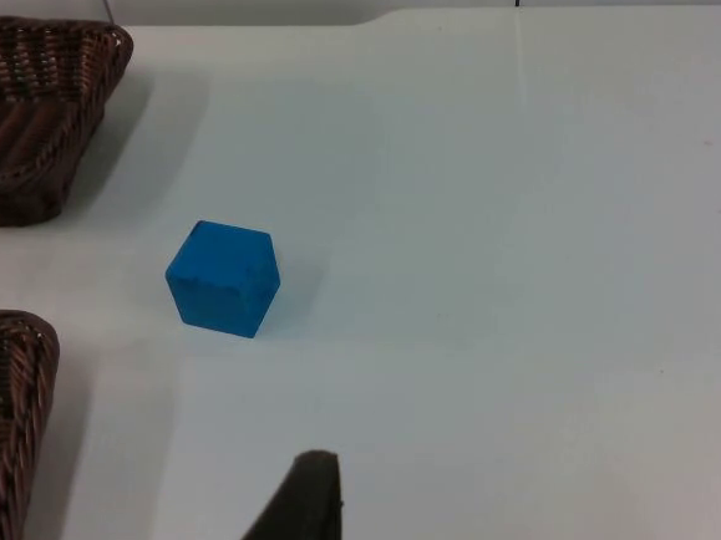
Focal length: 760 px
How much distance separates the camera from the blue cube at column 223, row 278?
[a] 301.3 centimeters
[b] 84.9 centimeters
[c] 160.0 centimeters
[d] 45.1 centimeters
[d] 45.1 centimeters
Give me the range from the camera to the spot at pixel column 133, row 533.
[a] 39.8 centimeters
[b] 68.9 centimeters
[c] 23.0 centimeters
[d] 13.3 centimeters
[a] 39.8 centimeters
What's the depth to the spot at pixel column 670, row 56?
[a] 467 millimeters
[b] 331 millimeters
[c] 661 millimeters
[c] 661 millimeters
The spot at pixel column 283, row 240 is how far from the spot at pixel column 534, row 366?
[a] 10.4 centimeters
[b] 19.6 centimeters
[b] 19.6 centimeters
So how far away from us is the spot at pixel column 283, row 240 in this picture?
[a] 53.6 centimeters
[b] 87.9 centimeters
[a] 53.6 centimeters
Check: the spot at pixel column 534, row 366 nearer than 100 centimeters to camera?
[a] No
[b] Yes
[b] Yes
